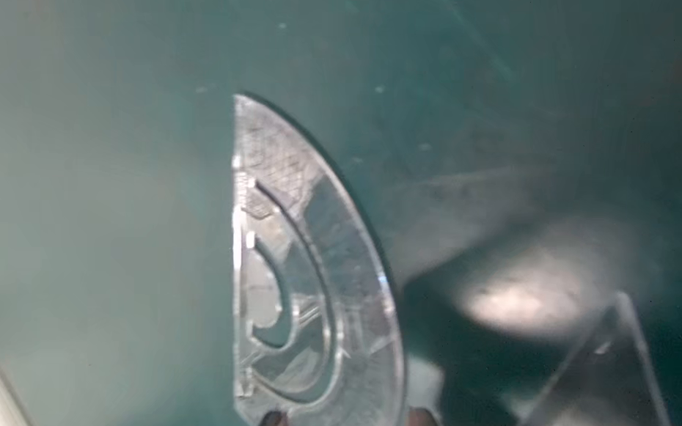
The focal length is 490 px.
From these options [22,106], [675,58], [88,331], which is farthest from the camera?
[88,331]

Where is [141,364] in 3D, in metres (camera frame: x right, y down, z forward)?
(-0.087, 0.061, 0.224)

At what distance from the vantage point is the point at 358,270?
0.356 feet

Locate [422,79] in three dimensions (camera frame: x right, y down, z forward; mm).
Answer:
(14, -22, 83)

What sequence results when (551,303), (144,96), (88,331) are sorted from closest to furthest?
(551,303) < (144,96) < (88,331)

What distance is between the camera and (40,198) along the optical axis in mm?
263

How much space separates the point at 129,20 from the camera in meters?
0.14

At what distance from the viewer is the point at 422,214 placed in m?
0.09

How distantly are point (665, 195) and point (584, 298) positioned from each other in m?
0.02

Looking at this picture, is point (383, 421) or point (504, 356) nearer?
point (504, 356)

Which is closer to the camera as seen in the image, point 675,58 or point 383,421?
point 675,58

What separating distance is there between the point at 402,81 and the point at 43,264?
0.29 metres

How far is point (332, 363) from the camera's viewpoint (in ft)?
0.41

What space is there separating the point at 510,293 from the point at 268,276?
6.8 centimetres

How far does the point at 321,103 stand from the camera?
10.1 cm

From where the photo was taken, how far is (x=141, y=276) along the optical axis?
7.70 inches

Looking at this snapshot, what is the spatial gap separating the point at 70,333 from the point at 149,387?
0.343 feet

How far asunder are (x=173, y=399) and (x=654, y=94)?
0.20 metres

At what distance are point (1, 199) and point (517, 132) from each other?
0.36 m

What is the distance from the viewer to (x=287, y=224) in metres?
0.12

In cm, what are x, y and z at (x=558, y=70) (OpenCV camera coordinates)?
(3.1, -1.9, 6.8)

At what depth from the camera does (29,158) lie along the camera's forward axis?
10.11 inches

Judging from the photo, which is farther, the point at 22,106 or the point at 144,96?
the point at 22,106
